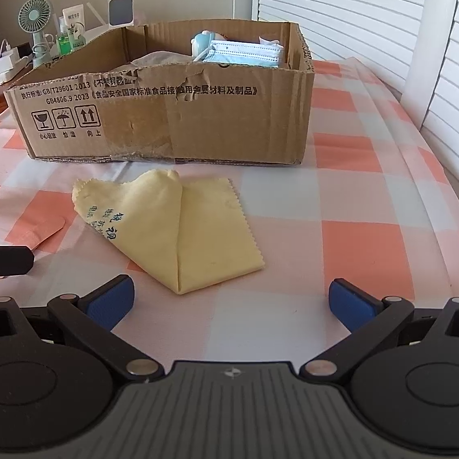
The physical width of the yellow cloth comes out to 8.5 cm.
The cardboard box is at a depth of 20.2 cm.
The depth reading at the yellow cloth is 18.1 cm.
